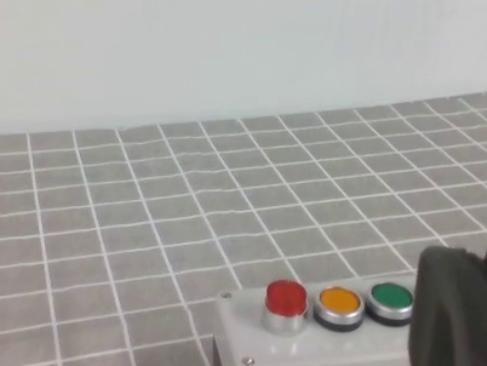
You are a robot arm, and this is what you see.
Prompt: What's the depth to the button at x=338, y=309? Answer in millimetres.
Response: Approximately 432 millimetres.

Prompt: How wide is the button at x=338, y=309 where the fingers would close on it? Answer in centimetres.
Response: Approximately 2.8 centimetres.

